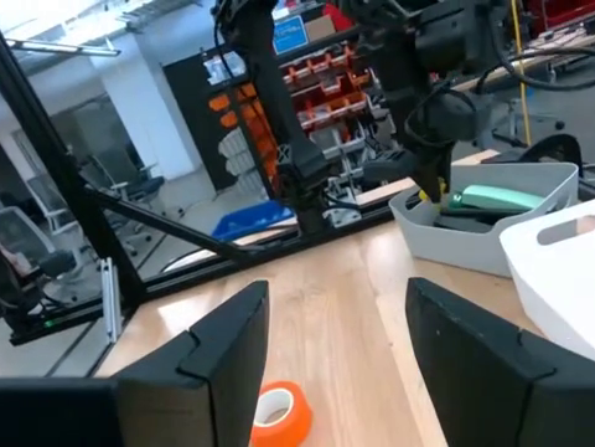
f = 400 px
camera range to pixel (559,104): 3.79 meters
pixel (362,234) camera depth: 0.69 meters
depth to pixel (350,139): 2.31 meters
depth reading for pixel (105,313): 0.67 meters
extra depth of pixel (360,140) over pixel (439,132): 1.82 meters
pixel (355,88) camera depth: 2.22 meters
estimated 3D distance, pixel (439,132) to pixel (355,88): 1.90 meters
